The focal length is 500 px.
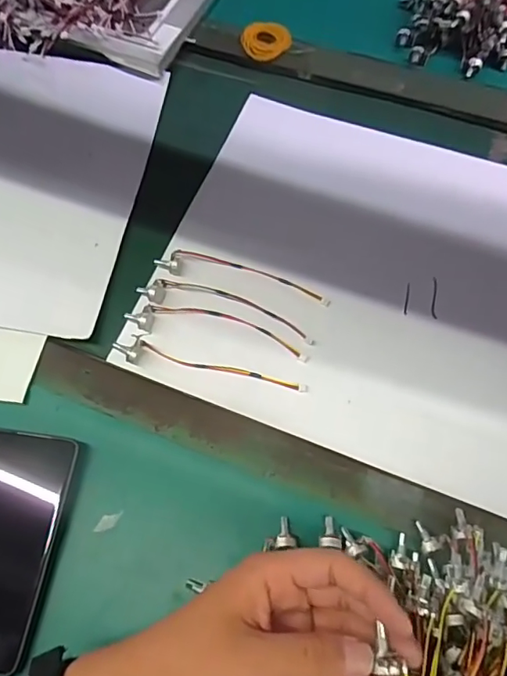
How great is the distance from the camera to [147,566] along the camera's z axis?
373 mm

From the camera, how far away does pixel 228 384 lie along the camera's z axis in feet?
1.429

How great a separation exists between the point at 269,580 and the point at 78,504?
0.191m

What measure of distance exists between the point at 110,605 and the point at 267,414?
7.23 inches

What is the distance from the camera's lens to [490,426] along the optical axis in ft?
1.407

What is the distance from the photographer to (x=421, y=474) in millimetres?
407

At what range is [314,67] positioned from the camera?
595 mm

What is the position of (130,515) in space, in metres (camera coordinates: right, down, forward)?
(-0.096, 0.139, 0.390)

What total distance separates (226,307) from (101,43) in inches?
14.83

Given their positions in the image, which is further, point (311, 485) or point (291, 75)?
point (291, 75)

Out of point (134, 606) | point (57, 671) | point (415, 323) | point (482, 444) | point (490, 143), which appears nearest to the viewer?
point (57, 671)

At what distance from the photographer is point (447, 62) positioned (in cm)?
58.3

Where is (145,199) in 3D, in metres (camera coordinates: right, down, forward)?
(-0.115, -0.149, 0.535)

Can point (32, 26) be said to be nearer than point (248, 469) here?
No

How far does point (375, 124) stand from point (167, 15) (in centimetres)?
29.6

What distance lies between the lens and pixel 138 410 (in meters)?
0.431

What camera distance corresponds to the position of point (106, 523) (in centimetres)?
38.8

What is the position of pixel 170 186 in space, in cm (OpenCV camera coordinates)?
(-8.9, -16.3, 53.7)

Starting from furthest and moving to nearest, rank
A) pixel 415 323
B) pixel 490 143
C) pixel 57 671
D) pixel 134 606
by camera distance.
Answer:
pixel 490 143, pixel 415 323, pixel 134 606, pixel 57 671

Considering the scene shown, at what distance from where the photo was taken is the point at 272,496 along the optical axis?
1.271ft

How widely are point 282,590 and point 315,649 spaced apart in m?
0.036

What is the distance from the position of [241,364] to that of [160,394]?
7.6 centimetres
